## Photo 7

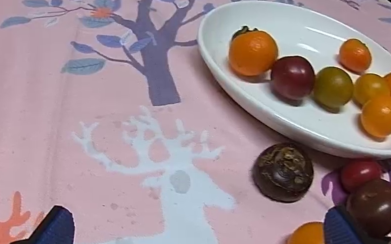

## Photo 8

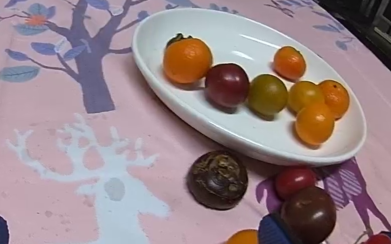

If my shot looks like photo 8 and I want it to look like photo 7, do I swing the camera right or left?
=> left
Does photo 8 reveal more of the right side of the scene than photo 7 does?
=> yes
